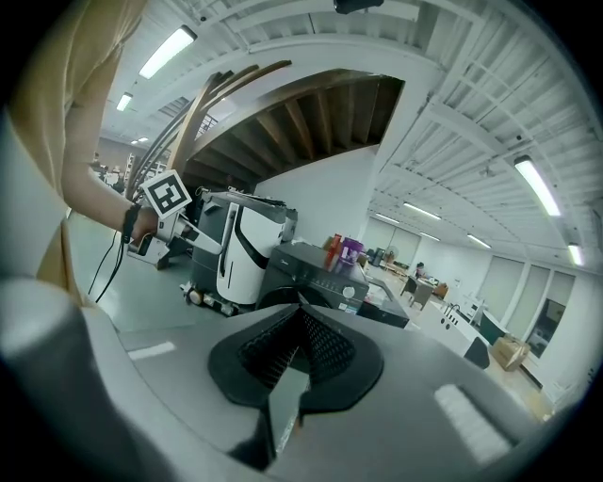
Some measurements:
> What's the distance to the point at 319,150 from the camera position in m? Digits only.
1.87
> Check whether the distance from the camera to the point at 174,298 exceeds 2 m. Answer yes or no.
No
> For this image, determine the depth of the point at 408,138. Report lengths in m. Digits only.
1.25
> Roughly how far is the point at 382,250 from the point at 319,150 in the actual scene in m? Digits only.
5.02
